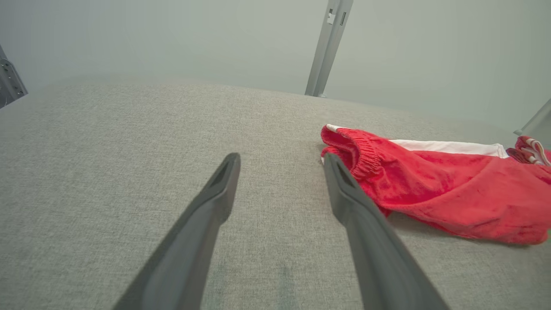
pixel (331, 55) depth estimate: 0.650 m
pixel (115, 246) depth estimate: 0.147 m
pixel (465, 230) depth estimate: 0.195 m
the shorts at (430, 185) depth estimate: 0.199 m
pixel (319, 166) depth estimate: 0.241 m
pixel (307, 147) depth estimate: 0.264 m
